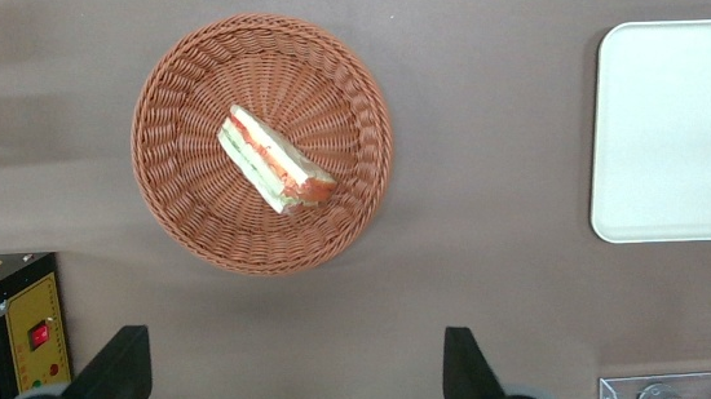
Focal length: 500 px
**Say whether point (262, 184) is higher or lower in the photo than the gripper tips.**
higher

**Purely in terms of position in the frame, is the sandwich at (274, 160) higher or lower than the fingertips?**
higher

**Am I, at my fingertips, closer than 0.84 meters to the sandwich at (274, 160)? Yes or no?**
yes

